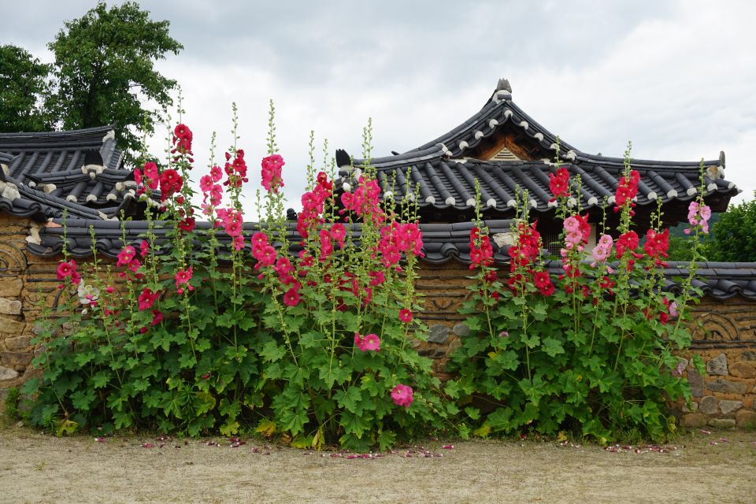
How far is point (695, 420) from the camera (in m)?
6.26
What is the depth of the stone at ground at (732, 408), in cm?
634.0
